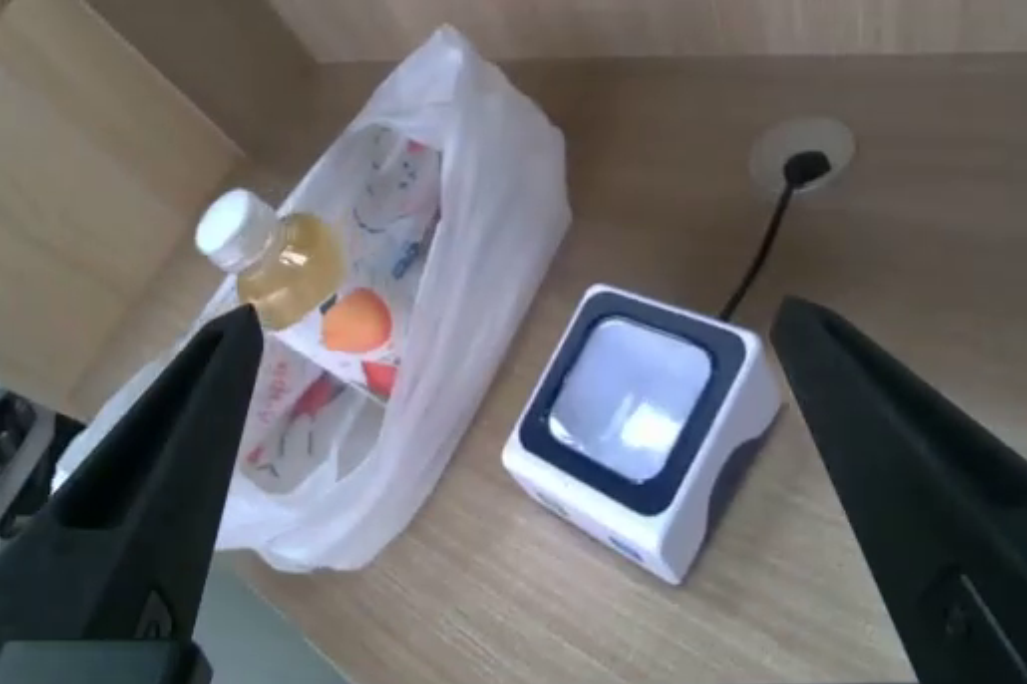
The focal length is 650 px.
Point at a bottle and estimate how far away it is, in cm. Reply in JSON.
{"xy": [284, 258], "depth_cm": 33.1}
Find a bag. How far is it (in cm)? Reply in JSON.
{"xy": [318, 519], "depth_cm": 36.9}
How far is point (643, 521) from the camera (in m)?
0.280
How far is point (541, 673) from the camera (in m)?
0.322
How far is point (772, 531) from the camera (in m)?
0.305
